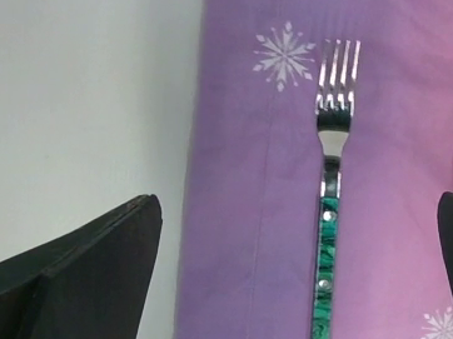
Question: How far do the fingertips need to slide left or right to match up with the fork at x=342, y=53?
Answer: Right 28mm.

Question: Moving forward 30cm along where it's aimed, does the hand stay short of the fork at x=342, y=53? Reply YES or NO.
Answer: NO.

